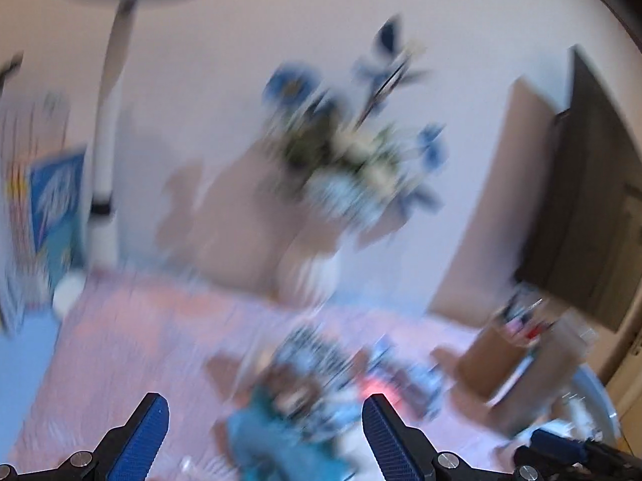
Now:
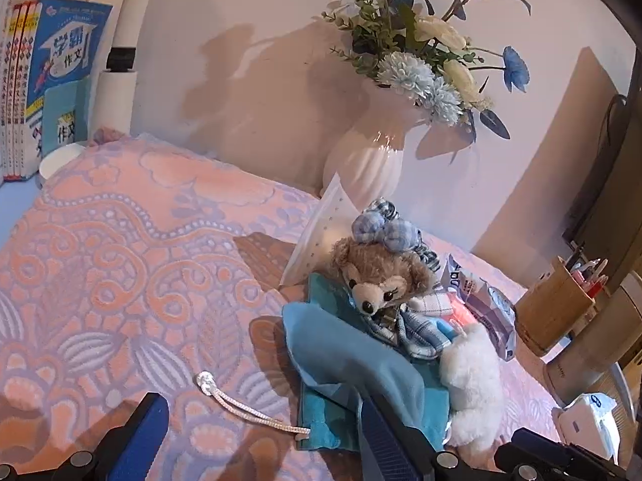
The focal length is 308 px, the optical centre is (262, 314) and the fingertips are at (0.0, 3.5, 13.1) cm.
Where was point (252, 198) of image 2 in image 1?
[216, 320]
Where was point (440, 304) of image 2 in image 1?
[348, 397]
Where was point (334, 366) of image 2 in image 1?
[262, 451]
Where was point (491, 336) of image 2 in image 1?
[412, 405]
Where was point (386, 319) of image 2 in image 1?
[299, 417]
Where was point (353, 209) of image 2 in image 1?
[285, 328]
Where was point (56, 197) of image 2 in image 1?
[75, 340]
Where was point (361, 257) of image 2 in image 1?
[279, 378]
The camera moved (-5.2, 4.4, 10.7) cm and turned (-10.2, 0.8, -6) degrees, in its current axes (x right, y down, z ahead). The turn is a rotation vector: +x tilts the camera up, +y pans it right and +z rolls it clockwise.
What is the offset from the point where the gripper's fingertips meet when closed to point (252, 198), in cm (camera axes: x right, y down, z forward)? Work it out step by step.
In image 1: (216, 320)
Lens distortion: too large to triangulate
Estimated depth: about 29.2 cm
Right of the camera: about -1.0 cm
Down from the camera: about -11.7 cm
From the fingertips = (right, down, depth) - fingertips = (-1.0, -11.7, 29.2) - (0.0, 3.5, 13.1) = (-1.0, -15.2, 16.1) cm
Is that point where the fingertips would close? no
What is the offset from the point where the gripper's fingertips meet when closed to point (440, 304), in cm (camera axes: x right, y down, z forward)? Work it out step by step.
In image 1: (348, 397)
Lens distortion: too large to triangulate
Estimated depth: about 19.4 cm
Right of the camera: about 12.7 cm
Down from the camera: about -0.8 cm
From the fingertips = (right, down, depth) - fingertips = (12.7, -0.8, 19.4) - (0.0, 3.5, 13.1) = (12.7, -4.3, 6.3) cm
Is that point where the fingertips would close? no
